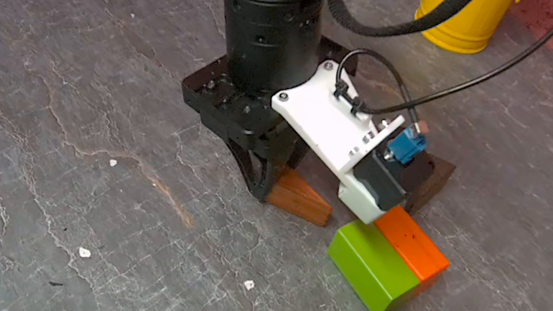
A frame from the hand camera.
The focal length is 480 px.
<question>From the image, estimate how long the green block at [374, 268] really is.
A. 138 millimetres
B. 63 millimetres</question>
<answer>B</answer>
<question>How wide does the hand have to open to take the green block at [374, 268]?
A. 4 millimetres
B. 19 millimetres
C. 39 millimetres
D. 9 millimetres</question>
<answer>C</answer>
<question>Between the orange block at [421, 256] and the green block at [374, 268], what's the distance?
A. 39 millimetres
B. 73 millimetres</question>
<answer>A</answer>
